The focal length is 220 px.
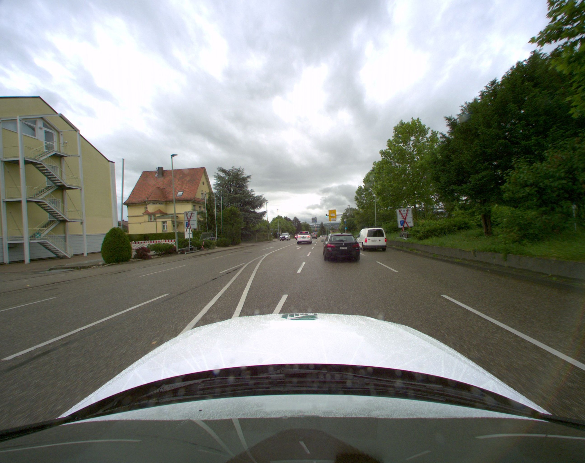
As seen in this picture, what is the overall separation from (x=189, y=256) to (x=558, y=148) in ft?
70.1

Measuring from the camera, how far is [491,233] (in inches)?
458

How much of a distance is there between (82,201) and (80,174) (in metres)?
3.49

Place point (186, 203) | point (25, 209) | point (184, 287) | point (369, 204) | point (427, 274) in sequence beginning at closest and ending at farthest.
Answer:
point (184, 287), point (427, 274), point (25, 209), point (369, 204), point (186, 203)

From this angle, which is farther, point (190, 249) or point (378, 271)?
point (190, 249)

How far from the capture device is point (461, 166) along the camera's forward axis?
1030 centimetres

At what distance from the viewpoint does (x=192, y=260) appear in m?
14.7

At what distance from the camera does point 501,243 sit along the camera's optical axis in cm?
806

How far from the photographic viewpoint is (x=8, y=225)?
17.5m

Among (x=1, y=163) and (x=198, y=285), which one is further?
(x=1, y=163)

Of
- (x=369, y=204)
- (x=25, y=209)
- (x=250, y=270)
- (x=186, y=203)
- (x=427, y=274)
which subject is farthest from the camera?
(x=186, y=203)

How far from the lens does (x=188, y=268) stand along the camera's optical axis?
10739mm

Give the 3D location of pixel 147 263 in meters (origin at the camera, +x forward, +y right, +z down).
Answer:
(14.82, -10.08, 2.20)

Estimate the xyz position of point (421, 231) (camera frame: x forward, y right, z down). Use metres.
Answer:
(15.36, 8.77, 0.11)

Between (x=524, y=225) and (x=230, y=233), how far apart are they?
95.9ft

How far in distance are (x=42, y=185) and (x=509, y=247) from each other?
33469mm

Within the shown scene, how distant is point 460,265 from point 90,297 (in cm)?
1308

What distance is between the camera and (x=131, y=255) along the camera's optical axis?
14991mm

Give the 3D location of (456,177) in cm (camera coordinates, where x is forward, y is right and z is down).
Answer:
(1099, 802, -261)

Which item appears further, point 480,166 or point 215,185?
point 215,185

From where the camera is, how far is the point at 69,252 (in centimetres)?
2200

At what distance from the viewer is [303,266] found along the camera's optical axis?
9971 millimetres

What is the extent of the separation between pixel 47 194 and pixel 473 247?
32.0 m
